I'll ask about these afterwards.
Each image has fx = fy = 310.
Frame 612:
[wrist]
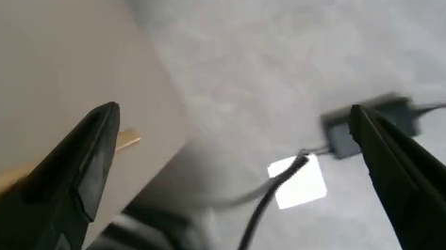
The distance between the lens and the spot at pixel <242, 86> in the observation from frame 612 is 73.8 cm.
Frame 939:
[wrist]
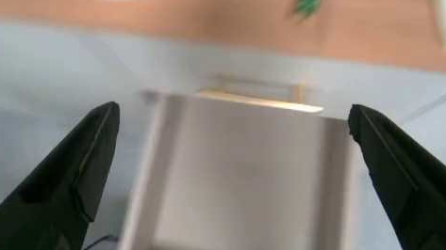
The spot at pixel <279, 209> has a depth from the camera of 60.0 cm.
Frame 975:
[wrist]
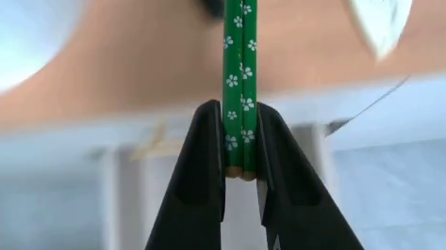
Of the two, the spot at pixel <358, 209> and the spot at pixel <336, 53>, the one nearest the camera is the spot at pixel <336, 53>.
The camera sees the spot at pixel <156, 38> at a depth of 24.0 cm.
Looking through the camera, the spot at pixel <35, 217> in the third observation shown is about 98.8 cm away.
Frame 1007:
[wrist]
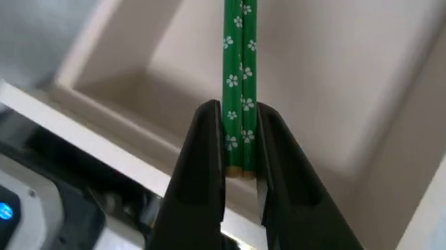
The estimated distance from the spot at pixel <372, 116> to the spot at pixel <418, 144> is 9.6 cm.
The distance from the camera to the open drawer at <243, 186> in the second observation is 61.6 cm.
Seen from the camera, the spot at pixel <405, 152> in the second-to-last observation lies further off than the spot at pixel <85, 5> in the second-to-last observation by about 64.8 cm.
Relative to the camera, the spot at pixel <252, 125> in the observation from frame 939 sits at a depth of 63.5 cm.
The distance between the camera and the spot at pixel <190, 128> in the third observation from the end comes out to 63.9 cm.
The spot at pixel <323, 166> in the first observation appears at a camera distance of 71.6 cm.
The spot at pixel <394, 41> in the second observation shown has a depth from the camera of 25.5 cm.
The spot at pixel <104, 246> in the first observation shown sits 54.7 cm from the camera.
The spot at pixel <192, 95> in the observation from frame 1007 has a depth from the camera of 41.4 cm.
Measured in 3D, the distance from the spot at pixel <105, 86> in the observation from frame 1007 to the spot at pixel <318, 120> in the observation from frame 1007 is 26.3 cm.
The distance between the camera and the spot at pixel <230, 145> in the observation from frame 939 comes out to 63.3 cm.
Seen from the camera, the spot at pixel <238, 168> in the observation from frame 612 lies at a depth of 76.1 cm.
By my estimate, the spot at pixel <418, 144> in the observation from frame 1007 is 28.8 cm from the camera.
